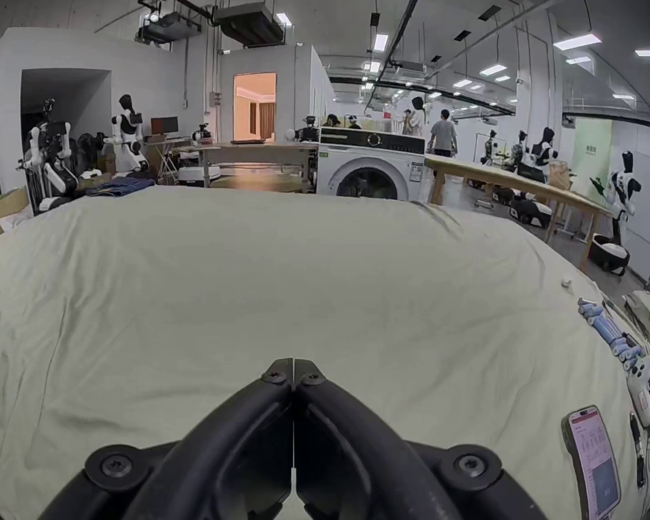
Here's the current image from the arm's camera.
Could you estimate how far the surface at (189, 96) is from the camera?
A) 6.7 ft
B) 4.5 ft
C) 10.0 ft
D) 15.0 ft
=> D)
Report the depth value at the surface at (349, 138).
A) 4.1 ft
B) 2.0 ft
=> A)
Please compute the straight-line distance between the surface at (349, 138) and the surface at (235, 315).
A) 3.9 ft
B) 2.7 ft
=> A)
Between the surface at (405, 327) and the surface at (406, 81), which is nearer the lens?
A) the surface at (405, 327)
B) the surface at (406, 81)
=> A)
